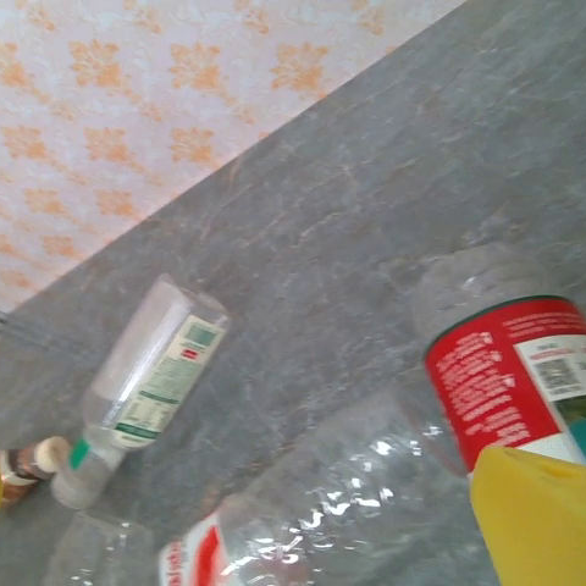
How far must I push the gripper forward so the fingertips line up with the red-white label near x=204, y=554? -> 8.3 centimeters
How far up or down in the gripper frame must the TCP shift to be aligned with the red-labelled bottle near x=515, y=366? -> 3.0 centimeters down
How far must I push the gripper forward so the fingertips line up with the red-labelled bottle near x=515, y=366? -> 7.7 centimeters
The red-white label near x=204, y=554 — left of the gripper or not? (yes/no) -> Yes
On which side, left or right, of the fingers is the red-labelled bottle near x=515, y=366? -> Right
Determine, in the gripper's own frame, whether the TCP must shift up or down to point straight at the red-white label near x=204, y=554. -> Down
